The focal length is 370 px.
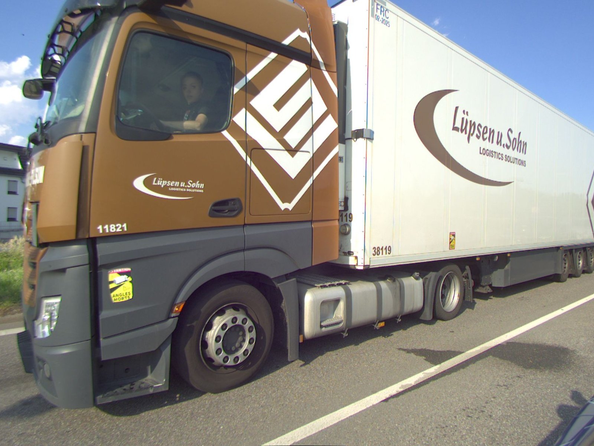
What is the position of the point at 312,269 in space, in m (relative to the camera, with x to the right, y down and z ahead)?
(0.22, 0.66, 5.38)

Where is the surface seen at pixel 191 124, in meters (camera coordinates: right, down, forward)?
(-0.88, -0.79, 3.08)

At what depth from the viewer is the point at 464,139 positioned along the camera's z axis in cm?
546

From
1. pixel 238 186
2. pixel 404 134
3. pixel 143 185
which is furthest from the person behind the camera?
pixel 404 134

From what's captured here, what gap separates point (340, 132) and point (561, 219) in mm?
7095

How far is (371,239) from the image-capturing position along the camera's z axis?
4.26 m

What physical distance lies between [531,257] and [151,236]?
7.53m

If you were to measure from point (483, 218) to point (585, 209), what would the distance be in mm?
5937

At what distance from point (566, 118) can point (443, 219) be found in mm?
5847

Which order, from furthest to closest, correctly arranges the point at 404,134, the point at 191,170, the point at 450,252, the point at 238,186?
the point at 450,252, the point at 404,134, the point at 238,186, the point at 191,170

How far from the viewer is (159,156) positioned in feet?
9.18

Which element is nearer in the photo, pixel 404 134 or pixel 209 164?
pixel 209 164

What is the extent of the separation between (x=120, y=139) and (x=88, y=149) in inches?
8.4

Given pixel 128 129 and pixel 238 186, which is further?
pixel 238 186

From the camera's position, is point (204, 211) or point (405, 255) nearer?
point (204, 211)

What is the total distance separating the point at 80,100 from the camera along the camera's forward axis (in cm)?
260

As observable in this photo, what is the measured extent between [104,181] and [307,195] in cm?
180

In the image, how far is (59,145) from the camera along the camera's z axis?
8.09 feet

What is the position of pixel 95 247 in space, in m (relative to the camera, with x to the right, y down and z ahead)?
(-1.41, 0.17, 2.60)

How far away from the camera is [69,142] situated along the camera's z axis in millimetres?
2451

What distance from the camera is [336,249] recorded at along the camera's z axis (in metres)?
3.90

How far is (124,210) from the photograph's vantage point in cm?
265

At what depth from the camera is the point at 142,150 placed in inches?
107
